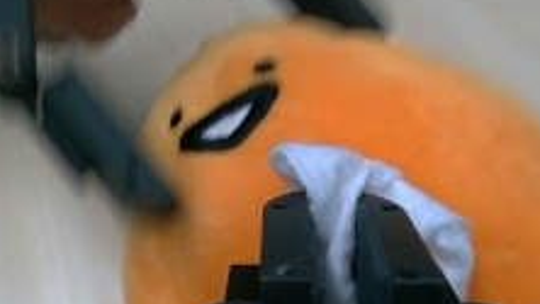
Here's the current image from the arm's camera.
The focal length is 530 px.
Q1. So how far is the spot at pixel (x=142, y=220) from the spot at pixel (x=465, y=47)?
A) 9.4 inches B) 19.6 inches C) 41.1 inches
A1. A) 9.4 inches

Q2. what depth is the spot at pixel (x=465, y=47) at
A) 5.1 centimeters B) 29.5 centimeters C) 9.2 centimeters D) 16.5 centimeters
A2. B) 29.5 centimeters

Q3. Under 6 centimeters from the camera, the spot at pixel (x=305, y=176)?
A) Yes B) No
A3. B) No

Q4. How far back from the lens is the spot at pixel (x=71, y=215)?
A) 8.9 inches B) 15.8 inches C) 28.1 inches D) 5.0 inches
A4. A) 8.9 inches

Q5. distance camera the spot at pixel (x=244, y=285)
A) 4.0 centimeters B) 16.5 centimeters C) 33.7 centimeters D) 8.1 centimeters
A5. D) 8.1 centimeters

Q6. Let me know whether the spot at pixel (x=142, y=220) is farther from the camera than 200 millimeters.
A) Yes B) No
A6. B) No

